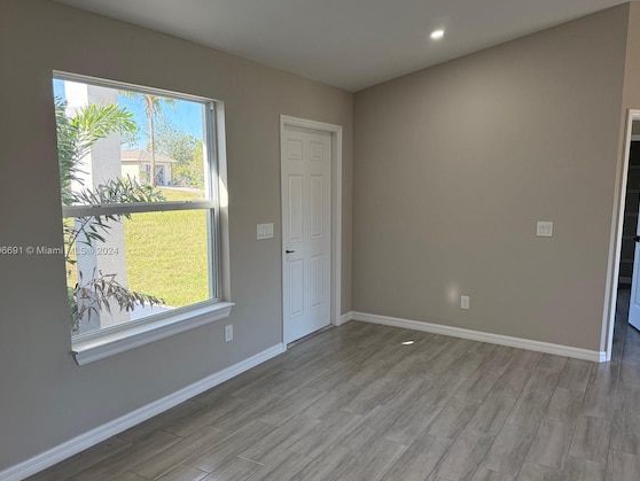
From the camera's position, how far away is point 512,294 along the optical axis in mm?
4374

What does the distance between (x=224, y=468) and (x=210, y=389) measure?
3.38ft

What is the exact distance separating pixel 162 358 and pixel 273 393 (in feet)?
2.76

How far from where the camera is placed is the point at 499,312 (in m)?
4.46

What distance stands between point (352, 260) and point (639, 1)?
3.41 m

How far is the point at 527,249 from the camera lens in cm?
426

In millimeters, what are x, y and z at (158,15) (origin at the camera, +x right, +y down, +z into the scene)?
(-926, -1294, 2794)

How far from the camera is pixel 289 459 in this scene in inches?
104

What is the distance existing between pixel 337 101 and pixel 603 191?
2.59 metres

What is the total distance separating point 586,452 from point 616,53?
9.96 feet

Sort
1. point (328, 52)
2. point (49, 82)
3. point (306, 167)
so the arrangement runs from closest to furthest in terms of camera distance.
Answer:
1. point (49, 82)
2. point (328, 52)
3. point (306, 167)

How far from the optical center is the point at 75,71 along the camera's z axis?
8.60 ft

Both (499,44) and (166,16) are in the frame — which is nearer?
(166,16)

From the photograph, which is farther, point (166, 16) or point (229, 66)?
point (229, 66)

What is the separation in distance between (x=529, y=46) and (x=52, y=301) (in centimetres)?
412

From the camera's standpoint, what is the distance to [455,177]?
456 centimetres

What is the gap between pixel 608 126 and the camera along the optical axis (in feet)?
12.4

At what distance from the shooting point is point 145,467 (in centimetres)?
259

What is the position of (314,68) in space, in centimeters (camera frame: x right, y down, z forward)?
(-4, -149, 413)

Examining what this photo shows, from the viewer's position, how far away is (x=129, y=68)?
2.89m

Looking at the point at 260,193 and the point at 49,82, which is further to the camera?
the point at 260,193

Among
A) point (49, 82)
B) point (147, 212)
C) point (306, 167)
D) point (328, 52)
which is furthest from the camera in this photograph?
point (306, 167)

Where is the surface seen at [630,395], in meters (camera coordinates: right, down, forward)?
(2.28, 1.14, 3.36)
